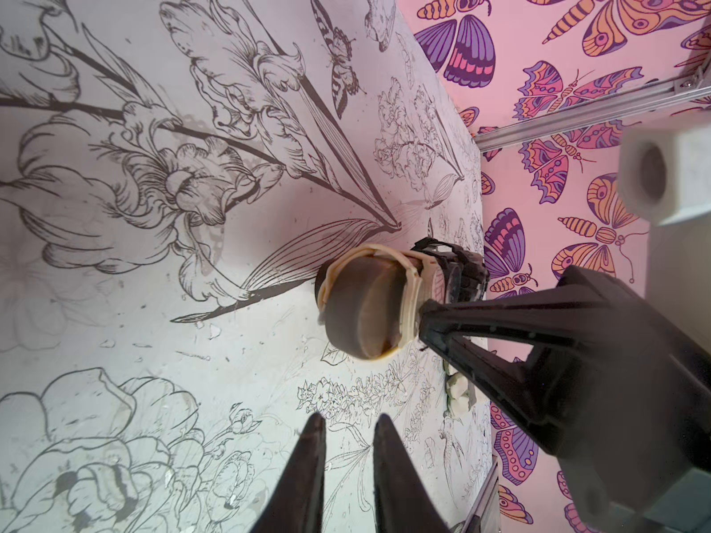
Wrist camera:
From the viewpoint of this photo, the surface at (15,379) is 10.5 centimeters away.
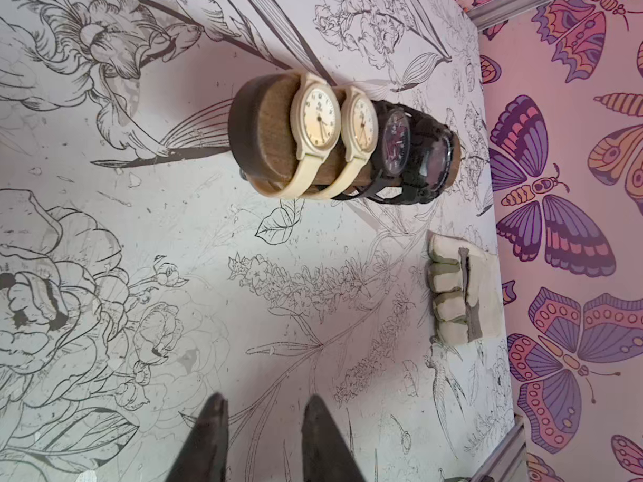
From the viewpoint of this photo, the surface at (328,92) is 17.4 centimeters away.
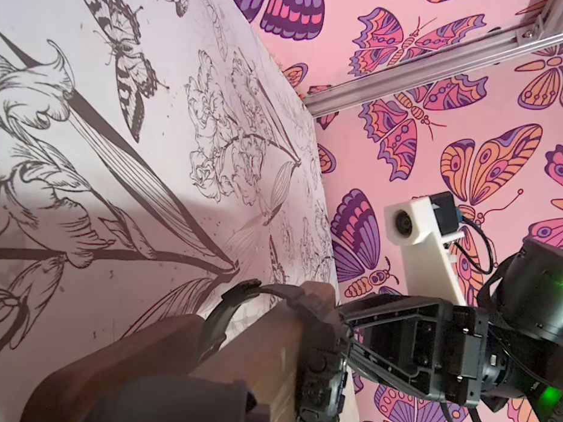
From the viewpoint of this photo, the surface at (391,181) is 80.5 centimeters away.
